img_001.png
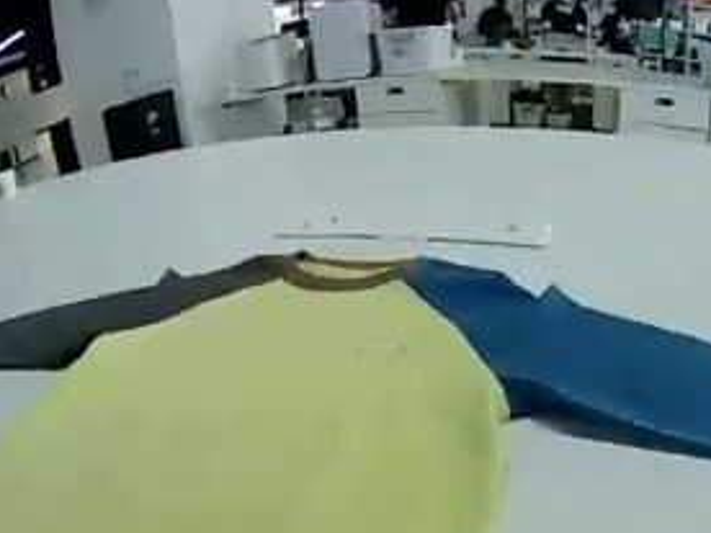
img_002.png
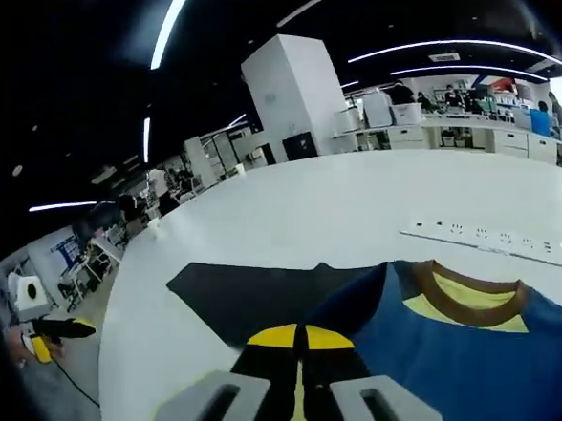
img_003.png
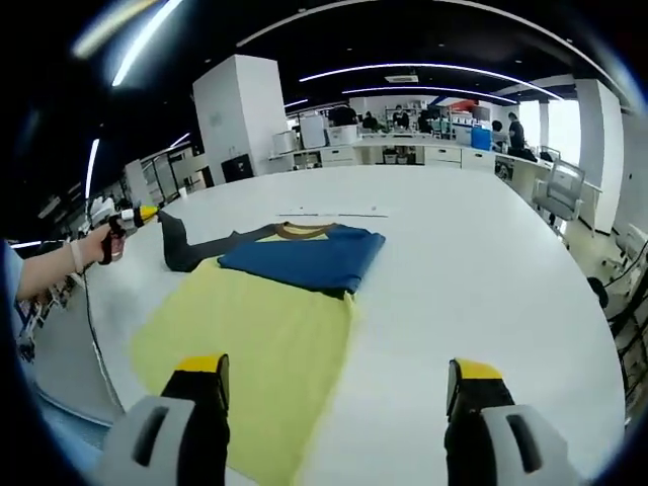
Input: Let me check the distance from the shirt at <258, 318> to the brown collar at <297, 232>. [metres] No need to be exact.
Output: Around 0.23 m
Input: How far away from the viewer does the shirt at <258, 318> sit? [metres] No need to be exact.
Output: Around 0.26 m
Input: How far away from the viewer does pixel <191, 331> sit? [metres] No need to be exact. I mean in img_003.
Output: Around 0.25 m
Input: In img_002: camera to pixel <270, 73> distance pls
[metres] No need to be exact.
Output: Around 2.39 m
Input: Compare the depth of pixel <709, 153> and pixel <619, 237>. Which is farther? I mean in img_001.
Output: Pixel <709, 153>
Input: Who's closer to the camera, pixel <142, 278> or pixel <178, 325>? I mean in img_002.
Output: Pixel <178, 325>
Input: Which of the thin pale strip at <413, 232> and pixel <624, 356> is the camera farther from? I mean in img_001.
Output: The thin pale strip at <413, 232>
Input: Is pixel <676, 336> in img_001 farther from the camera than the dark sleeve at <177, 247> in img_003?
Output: No
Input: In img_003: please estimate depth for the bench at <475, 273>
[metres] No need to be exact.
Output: Around 0.27 m
